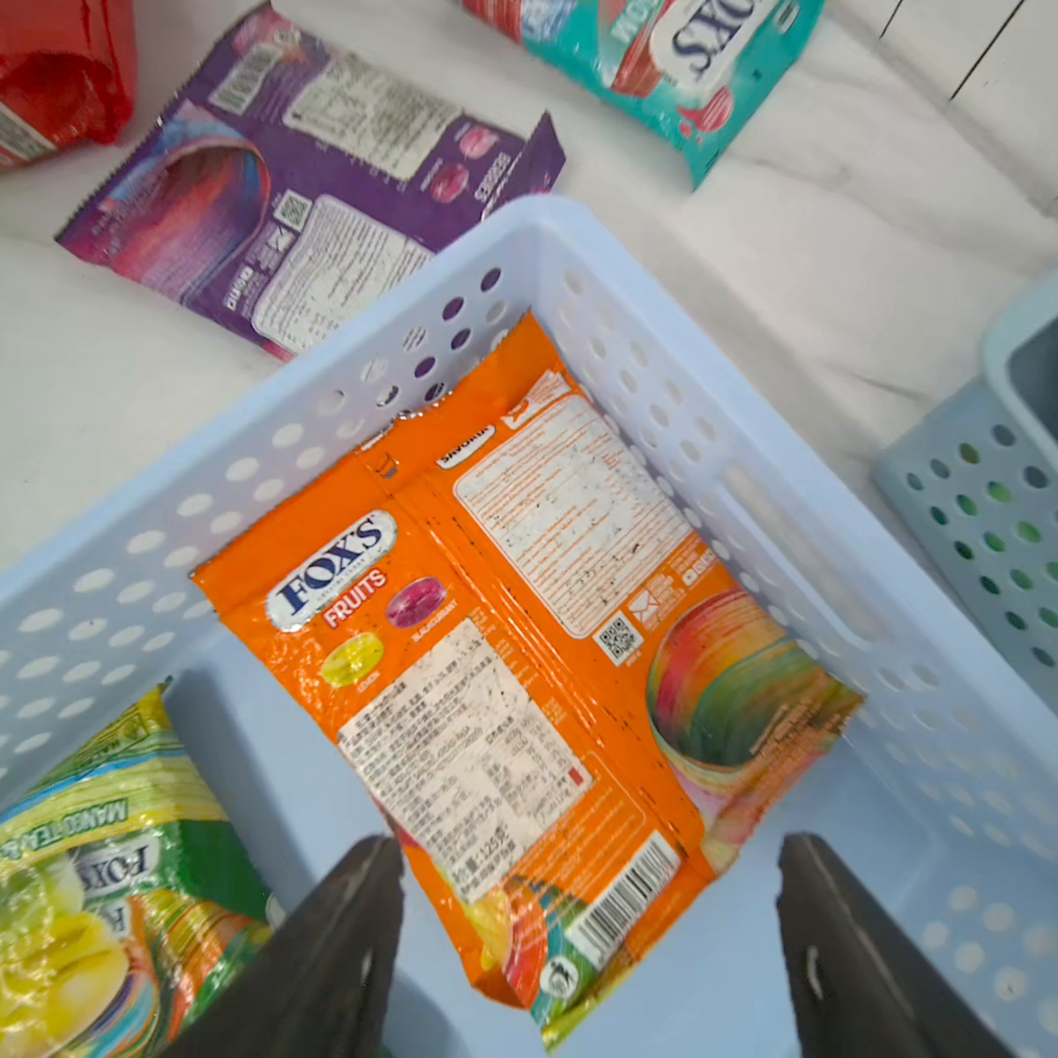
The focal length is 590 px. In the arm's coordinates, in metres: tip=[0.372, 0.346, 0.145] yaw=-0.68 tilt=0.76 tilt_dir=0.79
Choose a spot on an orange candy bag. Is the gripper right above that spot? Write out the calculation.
Orange candy bag: at (576, 711)
Where the gripper would land: (566, 800)
Offset right in the image ≈ 0.002 m
Offset up in the image ≈ 0.023 m
Image right, in the arm's axes = (cos(yaw), sin(yaw)) = (cos(-0.68), sin(-0.68)) = (0.778, -0.629)
Image up, in the arm's axes = (-sin(yaw), cos(yaw)) = (0.629, 0.778)
Move = offset right * image right + offset up * image up = 0.002 * (0.778, -0.629) + 0.023 * (0.629, 0.778) = (0.016, 0.017) m
Target = tip + move = (0.372, 0.346) + (0.016, 0.017) = (0.388, 0.363) m
Distance to move = sqrt(0.016^2 + 0.017^2) = 0.023 m
Lined up (within 0.02 m)? 0.023 >= 0.02, so no
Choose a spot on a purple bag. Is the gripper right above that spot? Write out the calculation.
Purple bag: at (300, 182)
Where the gripper would land: (566, 800)
Offset right in the image ≈ -0.113 m
Offset up in the image ≈ 0.215 m
Image right, in the arm's axes = (cos(yaw), sin(yaw)) = (cos(-0.68), sin(-0.68)) = (0.778, -0.629)
Image up, in the arm's axes = (-sin(yaw), cos(yaw)) = (0.629, 0.778)
Move = offset right * image right + offset up * image up = -0.113 * (0.778, -0.629) + 0.215 * (0.629, 0.778) = (0.047, 0.238) m
Target = tip + move = (0.372, 0.346) + (0.047, 0.238) = (0.419, 0.584) m
Distance to move = sqrt(0.047^2 + 0.238^2) = 0.243 m
Lined up (within 0.02 m)? 0.243 >= 0.02, so no
